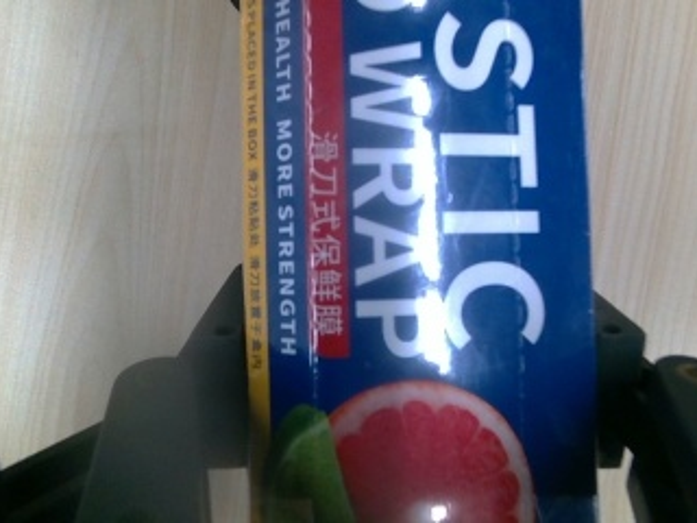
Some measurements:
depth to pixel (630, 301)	218 mm.
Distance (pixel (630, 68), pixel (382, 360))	221 mm.
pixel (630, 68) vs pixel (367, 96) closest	Pixel (367, 96).
